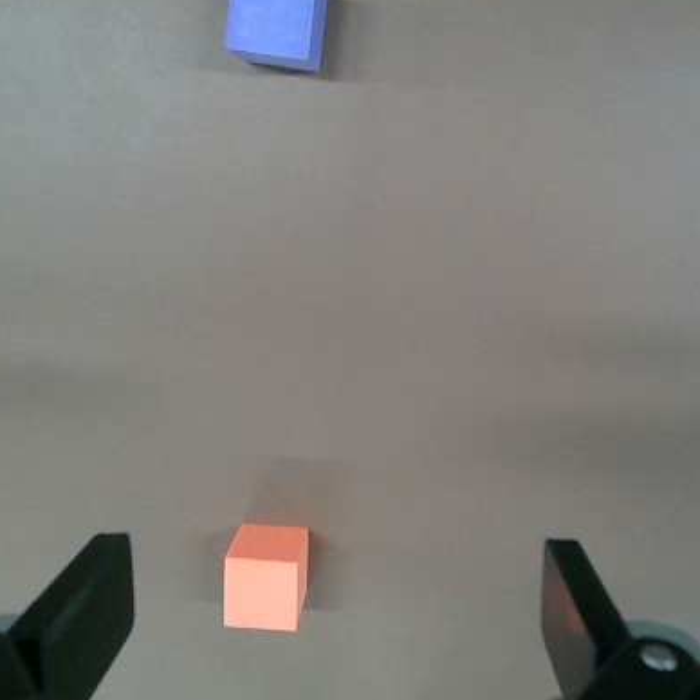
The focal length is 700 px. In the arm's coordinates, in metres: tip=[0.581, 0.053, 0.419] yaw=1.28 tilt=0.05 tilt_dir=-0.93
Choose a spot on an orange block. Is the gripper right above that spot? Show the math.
Orange block: pixel (267, 558)
Going straight down, the gripper lands at: (388, 290)
Gap right in the picture ≈ -0.101 m
Gap up in the picture ≈ -0.217 m
Picture right, in the arm's axes = (cos(yaw), sin(yaw)) = (cos(1.28), sin(1.28)) = (0.287, 0.958)
Picture up, in the arm's axes = (-sin(yaw), cos(yaw)) = (-0.958, 0.287)
Move = gap right × picture right + gap up × picture up = -0.101 × (0.287, 0.958) + (-0.217) × (-0.958, 0.287) = (0.179, -0.159) m
New position = tip + move = (0.581, 0.053) + (0.179, -0.159) = (0.760, -0.106) m
Length of the move = √(0.179² + (-0.159)²) = 0.239 m
Lined up (within 0.02 m)? 0.239 ≥ 0.02, so no
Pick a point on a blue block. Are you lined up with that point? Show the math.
Blue block: pixel (275, 24)
Going straight down, the gripper lands at: (388, 290)
Gap right in the picture ≈ -0.076 m
Gap up in the picture ≈ 0.199 m
Picture right, in the arm's axes = (cos(yaw), sin(yaw)) = (cos(1.28), sin(1.28)) = (0.287, 0.958)
Picture up, in the arm's axes = (-sin(yaw), cos(yaw)) = (-0.958, 0.287)
Move = gap right × picture right + gap up × picture up = -0.076 × (0.287, 0.958) + 0.199 × (-0.958, 0.287) = (-0.212, -0.016) m
New position = tip + move = (0.581, 0.053) + (-0.212, -0.016) = (0.369, 0.037) m
Length of the move = √((-0.212)² + (-0.016)²) = 0.213 m
Lined up (within 0.02 m)? 0.213 ≥ 0.02, so no
